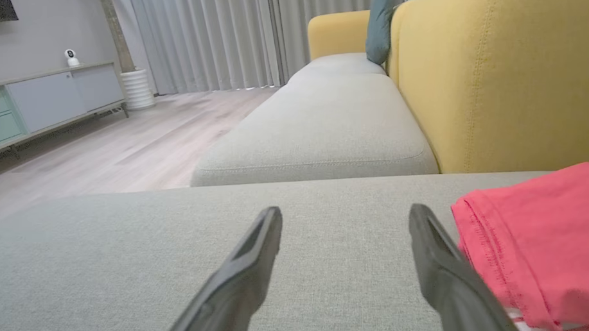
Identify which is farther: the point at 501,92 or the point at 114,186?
the point at 114,186

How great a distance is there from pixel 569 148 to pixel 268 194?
0.524m

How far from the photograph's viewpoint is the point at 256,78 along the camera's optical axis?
12.791ft

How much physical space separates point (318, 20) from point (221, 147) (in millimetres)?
2349

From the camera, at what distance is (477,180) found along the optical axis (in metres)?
0.419

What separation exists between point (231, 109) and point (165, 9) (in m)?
1.740

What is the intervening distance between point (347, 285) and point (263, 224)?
19.4cm

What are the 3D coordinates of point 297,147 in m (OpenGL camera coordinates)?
(0.008, 0.038, -0.710)

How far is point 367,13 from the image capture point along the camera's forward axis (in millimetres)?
2685

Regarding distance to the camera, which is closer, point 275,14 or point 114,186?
point 114,186

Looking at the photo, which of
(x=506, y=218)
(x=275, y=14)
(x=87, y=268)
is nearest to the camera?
(x=506, y=218)

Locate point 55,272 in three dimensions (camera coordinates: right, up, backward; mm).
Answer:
(-257, -117, -365)

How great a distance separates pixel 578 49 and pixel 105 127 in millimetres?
3142

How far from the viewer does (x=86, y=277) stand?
0.346 meters

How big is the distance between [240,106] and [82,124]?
56.09 inches

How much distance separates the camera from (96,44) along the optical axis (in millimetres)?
3268

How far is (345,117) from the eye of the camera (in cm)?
84.8

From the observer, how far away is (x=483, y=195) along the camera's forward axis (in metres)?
0.258

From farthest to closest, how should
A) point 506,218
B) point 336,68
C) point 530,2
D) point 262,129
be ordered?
point 336,68
point 262,129
point 530,2
point 506,218

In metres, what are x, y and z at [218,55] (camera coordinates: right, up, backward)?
(-0.857, 1.254, -3.884)

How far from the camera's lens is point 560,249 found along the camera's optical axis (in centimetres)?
19.3

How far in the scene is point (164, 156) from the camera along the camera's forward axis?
6.368 ft

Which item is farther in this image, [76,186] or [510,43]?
[76,186]
